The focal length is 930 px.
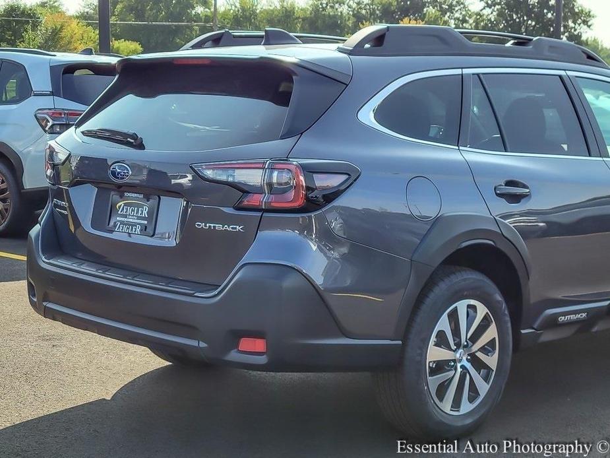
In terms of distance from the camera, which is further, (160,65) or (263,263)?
(160,65)

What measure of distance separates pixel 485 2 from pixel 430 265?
3083 inches

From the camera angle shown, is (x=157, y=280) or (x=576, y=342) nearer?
(x=157, y=280)

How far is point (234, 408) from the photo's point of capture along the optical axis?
174 inches

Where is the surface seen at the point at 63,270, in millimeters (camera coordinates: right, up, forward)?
(-1051, -182, 4031)

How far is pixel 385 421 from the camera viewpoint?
14.1ft

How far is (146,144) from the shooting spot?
3877 mm

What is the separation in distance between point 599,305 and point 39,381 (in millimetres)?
2869

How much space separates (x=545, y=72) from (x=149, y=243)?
224 centimetres

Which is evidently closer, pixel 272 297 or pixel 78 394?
pixel 272 297

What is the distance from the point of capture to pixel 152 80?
165 inches

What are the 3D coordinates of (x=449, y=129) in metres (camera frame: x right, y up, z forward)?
(0.64, 0.44, 4.12)

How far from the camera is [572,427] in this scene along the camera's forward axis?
168 inches

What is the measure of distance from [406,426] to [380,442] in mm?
189

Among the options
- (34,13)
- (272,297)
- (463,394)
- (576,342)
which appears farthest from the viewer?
(34,13)

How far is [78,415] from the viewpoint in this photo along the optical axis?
427 centimetres

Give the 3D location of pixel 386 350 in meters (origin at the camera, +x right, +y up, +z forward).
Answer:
(0.32, -0.48, 3.66)

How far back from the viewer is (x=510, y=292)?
14.1ft

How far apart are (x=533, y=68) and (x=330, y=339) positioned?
6.39ft

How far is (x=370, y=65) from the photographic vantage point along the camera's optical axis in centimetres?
394

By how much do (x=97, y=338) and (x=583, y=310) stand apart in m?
2.83

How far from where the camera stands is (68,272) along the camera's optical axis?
4.01m

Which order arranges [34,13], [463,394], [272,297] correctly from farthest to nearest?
[34,13] > [463,394] > [272,297]
